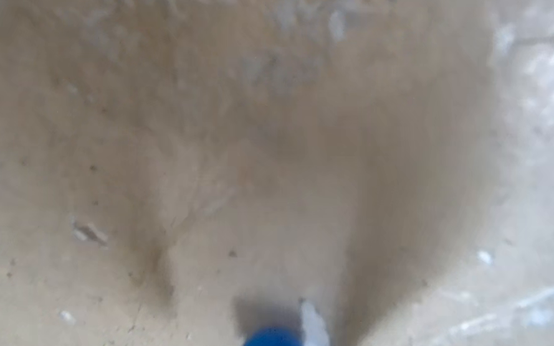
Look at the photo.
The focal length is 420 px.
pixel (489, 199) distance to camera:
7.2 centimetres.
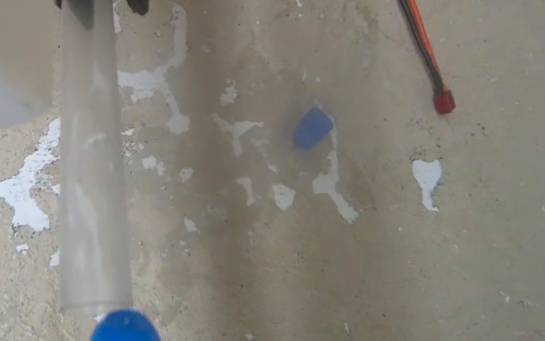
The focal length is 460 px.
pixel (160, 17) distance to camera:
25.7 centimetres.
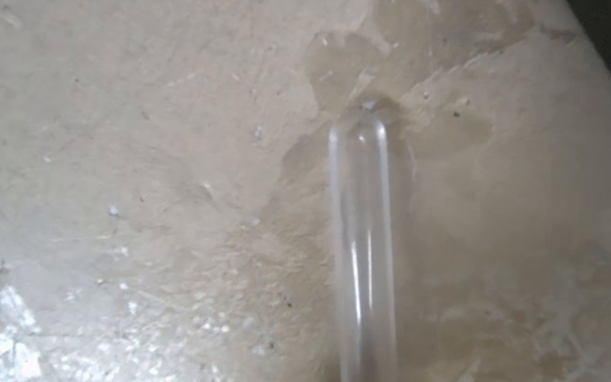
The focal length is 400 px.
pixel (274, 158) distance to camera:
10.3 centimetres.
